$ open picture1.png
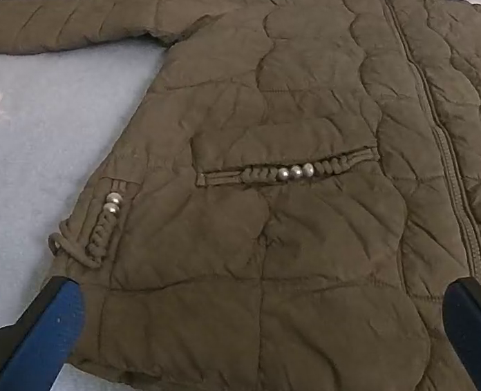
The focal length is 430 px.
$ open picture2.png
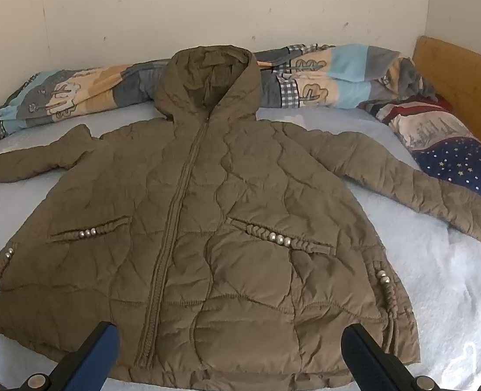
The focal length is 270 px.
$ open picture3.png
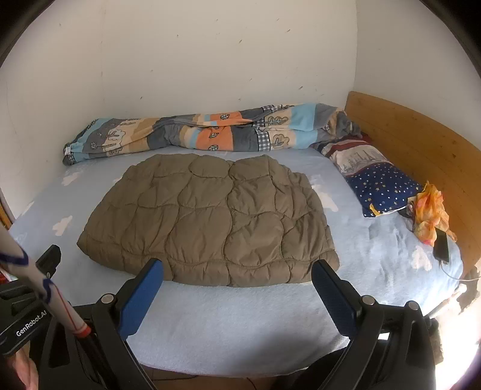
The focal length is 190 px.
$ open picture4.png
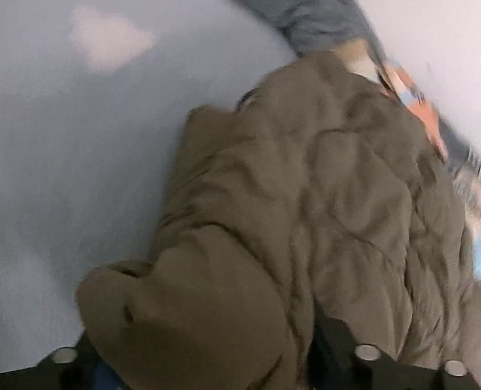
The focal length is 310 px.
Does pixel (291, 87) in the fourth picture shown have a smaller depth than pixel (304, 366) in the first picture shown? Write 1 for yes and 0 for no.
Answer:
1
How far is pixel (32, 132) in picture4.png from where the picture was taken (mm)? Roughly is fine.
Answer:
151 mm
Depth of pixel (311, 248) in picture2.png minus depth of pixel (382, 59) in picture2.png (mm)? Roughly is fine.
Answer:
-426 mm
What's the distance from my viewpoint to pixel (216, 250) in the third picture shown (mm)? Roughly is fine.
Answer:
292 mm
